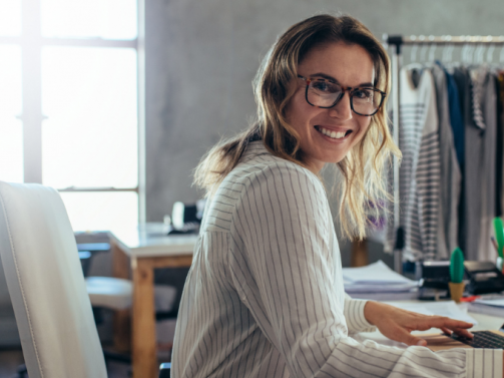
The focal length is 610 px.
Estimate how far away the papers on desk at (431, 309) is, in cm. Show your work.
Edges: (384, 302), (477, 323)
Physical size ≈ 21.4 cm
Size in the image = √((477 - 384)² + (323 - 302)²) = 95 px
Distance = focal length × physical size / size in the image = 610 × 21.4 / 95 = 137.4 cm
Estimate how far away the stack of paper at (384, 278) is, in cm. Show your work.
Edges: (343, 284), (417, 281)
Physical size ≈ 19.3 cm
Size in the image = √((417 - 343)² + (284 - 281)²) = 74 px
Distance = focal length × physical size / size in the image = 610 × 19.3 / 74 = 159.1 cm
